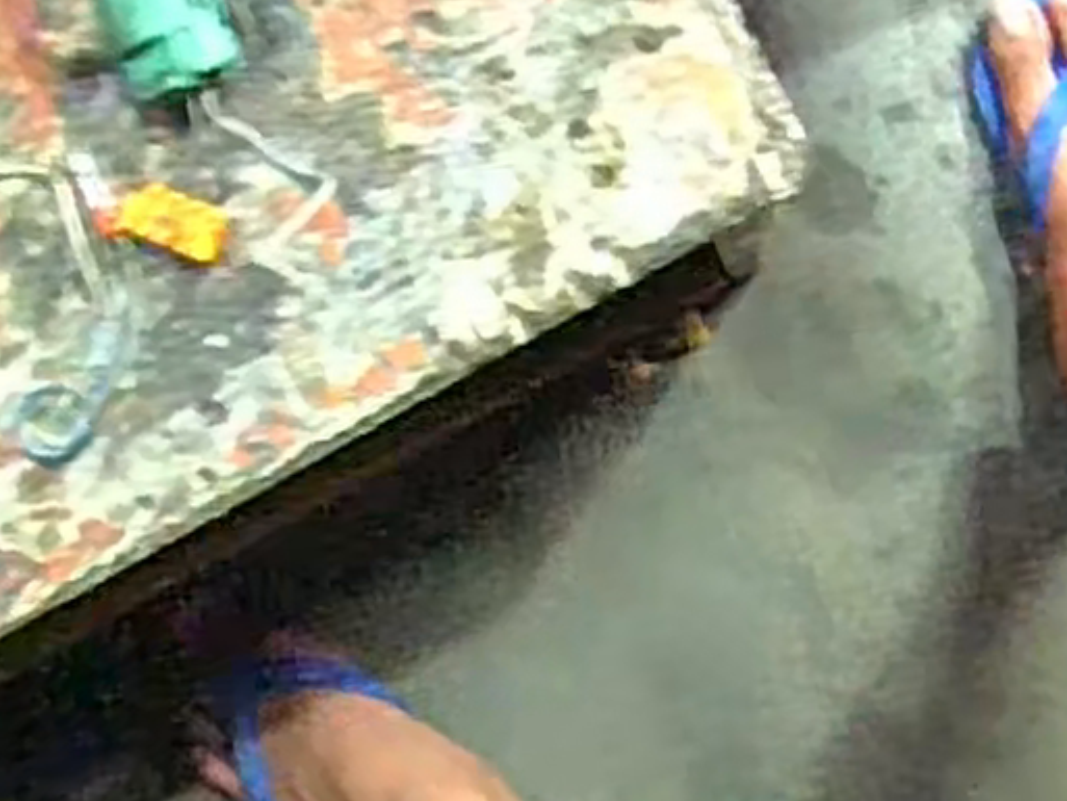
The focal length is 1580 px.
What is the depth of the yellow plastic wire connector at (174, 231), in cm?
36.2
